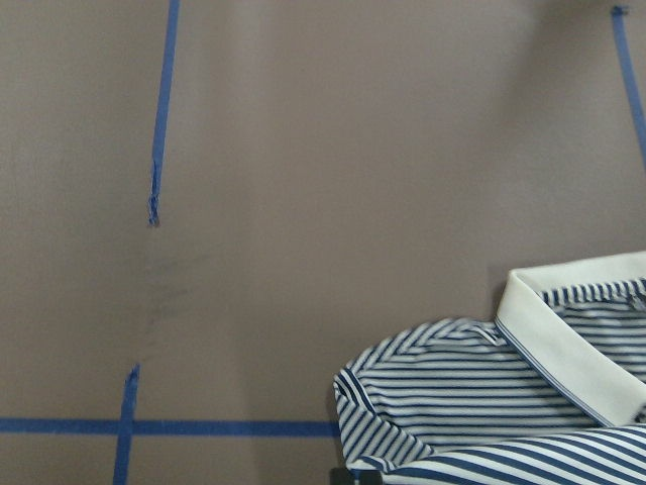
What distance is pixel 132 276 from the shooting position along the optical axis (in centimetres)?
36.4

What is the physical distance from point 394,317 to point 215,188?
0.18m

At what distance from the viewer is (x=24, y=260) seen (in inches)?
14.64

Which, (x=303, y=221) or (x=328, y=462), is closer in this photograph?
(x=328, y=462)

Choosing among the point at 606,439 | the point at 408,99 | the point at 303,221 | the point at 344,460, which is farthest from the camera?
the point at 408,99

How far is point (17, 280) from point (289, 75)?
278mm

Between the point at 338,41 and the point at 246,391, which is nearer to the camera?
the point at 246,391

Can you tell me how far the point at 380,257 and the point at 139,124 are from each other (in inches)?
9.23

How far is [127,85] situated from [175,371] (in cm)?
25.3

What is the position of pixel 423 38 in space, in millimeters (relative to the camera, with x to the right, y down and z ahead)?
(89, -183, 417)

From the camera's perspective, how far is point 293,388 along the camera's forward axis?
0.33m

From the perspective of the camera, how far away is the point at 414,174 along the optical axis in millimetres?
378

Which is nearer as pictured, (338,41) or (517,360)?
(517,360)

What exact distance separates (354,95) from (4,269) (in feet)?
1.04

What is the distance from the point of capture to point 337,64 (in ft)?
1.36

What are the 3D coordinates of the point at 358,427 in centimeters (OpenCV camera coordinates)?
(2.4, 12.4, 31.9)

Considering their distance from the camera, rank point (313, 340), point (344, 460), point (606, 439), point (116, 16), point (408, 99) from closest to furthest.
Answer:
1. point (606, 439)
2. point (344, 460)
3. point (313, 340)
4. point (408, 99)
5. point (116, 16)

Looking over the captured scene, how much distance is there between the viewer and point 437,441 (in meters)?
0.32

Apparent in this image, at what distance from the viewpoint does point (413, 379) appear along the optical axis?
0.33 meters

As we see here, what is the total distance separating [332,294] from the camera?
352 millimetres

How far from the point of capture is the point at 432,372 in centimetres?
33.1

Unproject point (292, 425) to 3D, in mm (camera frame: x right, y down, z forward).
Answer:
(-22, 125, 326)

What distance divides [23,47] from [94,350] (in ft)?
0.97
